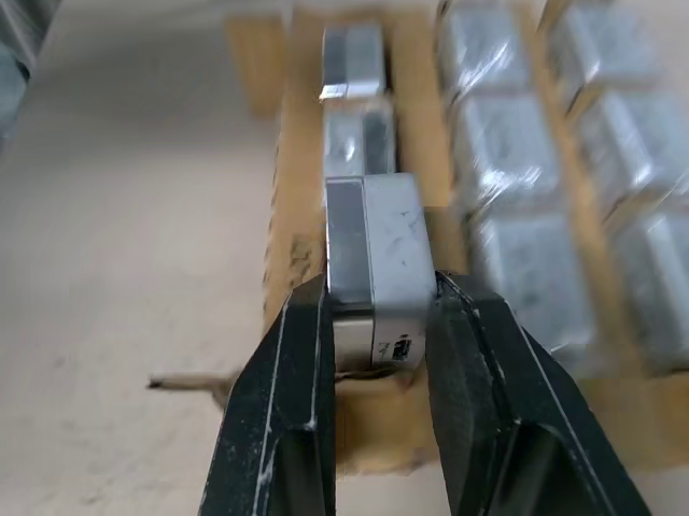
Between the surface at (570, 323) and the surface at (180, 337), the more distant from the lens is the surface at (180, 337).
The surface at (382, 176) appears at a camera distance of 10.4 cm.
Comparing the surface at (336, 130) with the surface at (383, 203), the object at greater depth is the surface at (336, 130).
Measured from the camera, the surface at (380, 197) is 10.0 cm away.
The surface at (685, 461) sits 9.8 cm from the camera.
